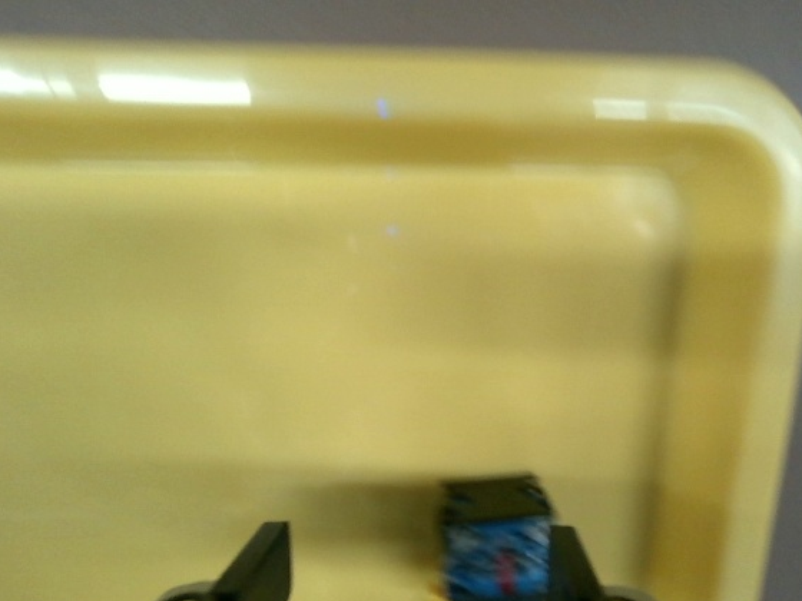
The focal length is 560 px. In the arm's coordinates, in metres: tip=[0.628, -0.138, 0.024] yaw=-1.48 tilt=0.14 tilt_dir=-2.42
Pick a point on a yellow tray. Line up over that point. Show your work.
Yellow tray: at (314, 285)
Going straight down, the gripper lands at: (420, 503)
Offset right in the picture: about -0.030 m
Offset up in the picture: about 0.076 m
Picture right, in the arm's axes = (cos(yaw), sin(yaw)) = (cos(-1.48), sin(-1.48)) = (0.091, -0.996)
Picture up, in the arm's axes = (-sin(yaw), cos(yaw)) = (0.996, 0.091)
Move = offset right * picture right + offset up * picture up = -0.030 * (0.091, -0.996) + 0.076 * (0.996, 0.091) = (0.073, 0.037) m
Target = tip + move = (0.628, -0.138) + (0.073, 0.037) = (0.701, -0.101) m
Distance to move = sqrt(0.073^2 + 0.037^2) = 0.082 m
Lined up to begin with (within 0.02 m)? 0.082 >= 0.02, so no
